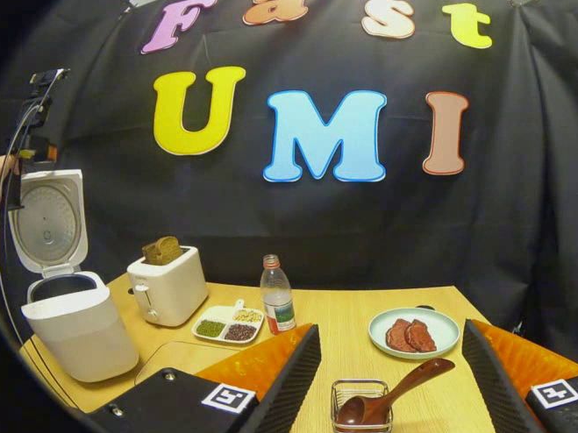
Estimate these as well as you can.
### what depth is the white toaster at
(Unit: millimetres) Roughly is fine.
About 591 millimeters.

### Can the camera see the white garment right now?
Nope.

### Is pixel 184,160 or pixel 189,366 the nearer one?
Pixel 189,366.

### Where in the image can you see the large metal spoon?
Not in this picture.

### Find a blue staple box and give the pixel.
Blue staple box not visible.

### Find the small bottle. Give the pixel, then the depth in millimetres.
278,306, 527 millimeters

